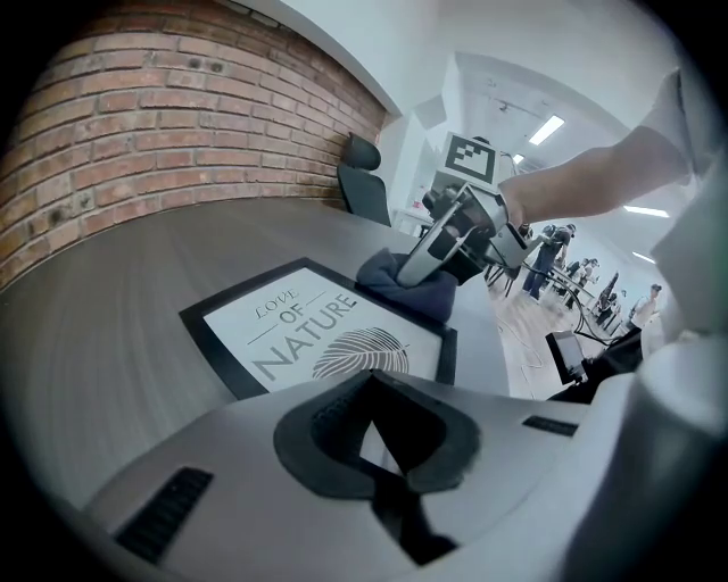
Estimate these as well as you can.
Query: I want to know how far the cloth located at [412, 287] is from the point at [391, 171].
Result: About 47.6 inches
Query: Is the cloth located at [412, 287] more than 3 inches from where the picture was taken?
Result: Yes
Query: Depth of the point at [324, 196] from the viewer?
Result: About 34.2 inches
Query: Let me know whether the point at [225, 324] is farther from the camera than 3 inches.
Result: Yes
Query: Which is at a greater distance from the camera, the point at [322, 198] or the point at [391, 171]?
Result: The point at [391, 171]
Query: Estimate depth: the point at [323, 221].
Result: About 17.4 inches
Query: Along the viewing direction, how far away is the point at [378, 226]?
Result: About 20.9 inches
